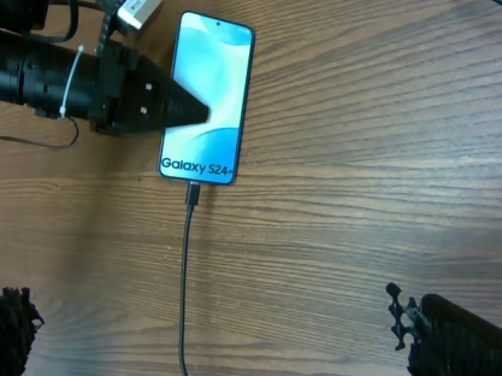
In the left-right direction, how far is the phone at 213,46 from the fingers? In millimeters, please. 16 mm left
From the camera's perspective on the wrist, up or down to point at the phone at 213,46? Up
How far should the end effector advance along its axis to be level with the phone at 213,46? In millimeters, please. Approximately 321 mm
